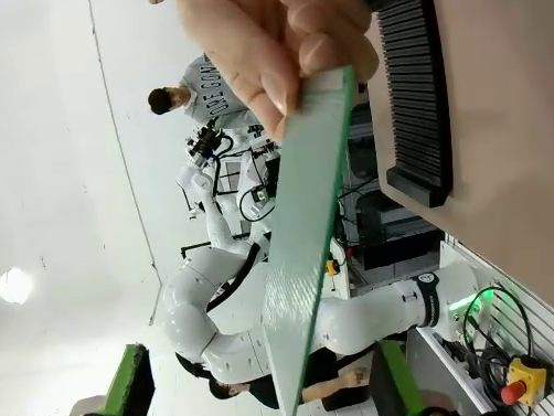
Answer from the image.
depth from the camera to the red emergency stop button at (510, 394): 58.4 centimetres.
